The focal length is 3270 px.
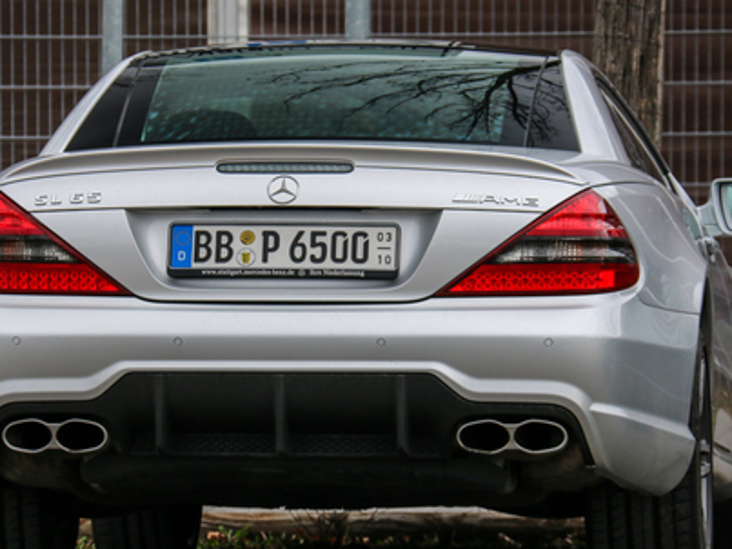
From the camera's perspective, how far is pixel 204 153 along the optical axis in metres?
7.81

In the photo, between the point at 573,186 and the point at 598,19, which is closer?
the point at 573,186

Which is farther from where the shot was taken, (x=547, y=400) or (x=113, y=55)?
(x=113, y=55)

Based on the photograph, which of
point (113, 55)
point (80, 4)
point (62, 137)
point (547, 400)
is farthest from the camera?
point (80, 4)

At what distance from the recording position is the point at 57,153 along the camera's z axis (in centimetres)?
855

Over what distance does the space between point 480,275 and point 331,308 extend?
13.8 inches

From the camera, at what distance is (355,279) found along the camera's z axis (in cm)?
755

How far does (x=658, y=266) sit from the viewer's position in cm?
787

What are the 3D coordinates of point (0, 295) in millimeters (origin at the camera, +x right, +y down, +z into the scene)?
(-871, 50, 7788)

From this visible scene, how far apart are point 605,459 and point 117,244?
4.09 feet

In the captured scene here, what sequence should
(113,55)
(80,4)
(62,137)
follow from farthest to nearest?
(80,4) → (113,55) → (62,137)

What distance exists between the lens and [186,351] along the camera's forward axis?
7520 millimetres

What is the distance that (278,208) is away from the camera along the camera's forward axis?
7631 millimetres

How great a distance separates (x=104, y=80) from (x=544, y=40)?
10.8m

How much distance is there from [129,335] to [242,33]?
40.6ft

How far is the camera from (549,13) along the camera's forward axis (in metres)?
20.0

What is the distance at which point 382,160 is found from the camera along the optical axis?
768 centimetres

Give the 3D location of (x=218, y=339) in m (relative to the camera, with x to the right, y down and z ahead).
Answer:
(-0.34, 0.15, 7.51)

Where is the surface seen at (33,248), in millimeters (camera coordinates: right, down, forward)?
(-792, -63, 7782)

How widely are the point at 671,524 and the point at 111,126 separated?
1.93 metres

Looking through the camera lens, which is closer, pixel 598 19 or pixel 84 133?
pixel 84 133

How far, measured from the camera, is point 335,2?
20.3 m

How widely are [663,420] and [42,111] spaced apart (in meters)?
11.0
